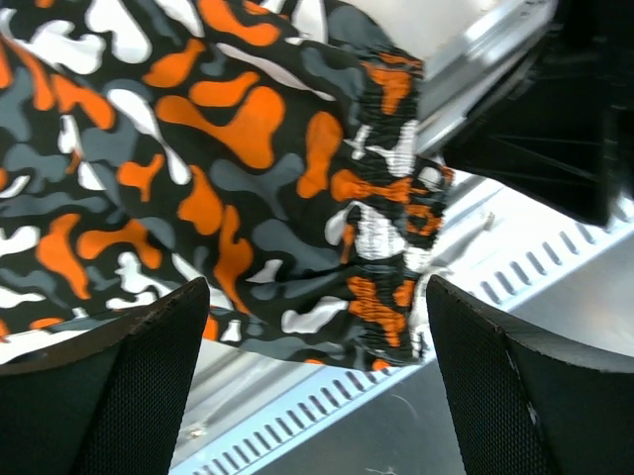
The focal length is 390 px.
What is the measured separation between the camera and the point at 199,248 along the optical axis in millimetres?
199

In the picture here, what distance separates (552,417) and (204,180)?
0.175 m

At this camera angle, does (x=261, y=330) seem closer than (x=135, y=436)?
No

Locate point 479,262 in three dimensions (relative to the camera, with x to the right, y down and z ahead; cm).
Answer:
(10.2, 1.6, 24.7)

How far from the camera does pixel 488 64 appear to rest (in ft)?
0.750

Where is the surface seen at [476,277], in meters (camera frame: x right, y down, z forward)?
(0.101, 0.026, 0.249)

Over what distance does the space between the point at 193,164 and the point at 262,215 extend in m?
0.044

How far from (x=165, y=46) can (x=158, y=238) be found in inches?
4.17

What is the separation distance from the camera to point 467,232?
24.4 centimetres

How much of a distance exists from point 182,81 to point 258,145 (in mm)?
54

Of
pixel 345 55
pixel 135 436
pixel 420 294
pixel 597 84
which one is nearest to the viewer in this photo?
pixel 135 436

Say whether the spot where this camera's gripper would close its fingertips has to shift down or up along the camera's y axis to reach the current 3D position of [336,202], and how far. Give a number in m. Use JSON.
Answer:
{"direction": "up", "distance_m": 0.036}

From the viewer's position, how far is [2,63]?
0.249 metres

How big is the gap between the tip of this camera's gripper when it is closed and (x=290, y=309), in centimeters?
5.2

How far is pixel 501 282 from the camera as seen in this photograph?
0.248 m

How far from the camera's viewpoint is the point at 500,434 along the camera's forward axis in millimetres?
89

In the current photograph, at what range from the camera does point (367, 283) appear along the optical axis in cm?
20.2

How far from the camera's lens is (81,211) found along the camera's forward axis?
0.240 m

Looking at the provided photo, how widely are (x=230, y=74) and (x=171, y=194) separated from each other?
0.072 m

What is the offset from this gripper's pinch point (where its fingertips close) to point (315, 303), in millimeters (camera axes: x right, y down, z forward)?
(-1, 17, 51)

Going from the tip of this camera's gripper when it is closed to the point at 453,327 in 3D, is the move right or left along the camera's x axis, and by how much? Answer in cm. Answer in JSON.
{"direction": "right", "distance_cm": 4.3}

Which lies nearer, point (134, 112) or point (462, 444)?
point (462, 444)

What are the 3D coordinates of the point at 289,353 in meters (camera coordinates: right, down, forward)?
(-0.020, 0.076, 0.252)

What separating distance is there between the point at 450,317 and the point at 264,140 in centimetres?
13.5

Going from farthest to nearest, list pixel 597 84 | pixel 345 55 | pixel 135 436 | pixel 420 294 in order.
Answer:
pixel 420 294 > pixel 345 55 > pixel 597 84 > pixel 135 436

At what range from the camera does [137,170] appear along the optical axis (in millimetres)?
214

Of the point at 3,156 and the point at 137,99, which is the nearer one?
the point at 137,99
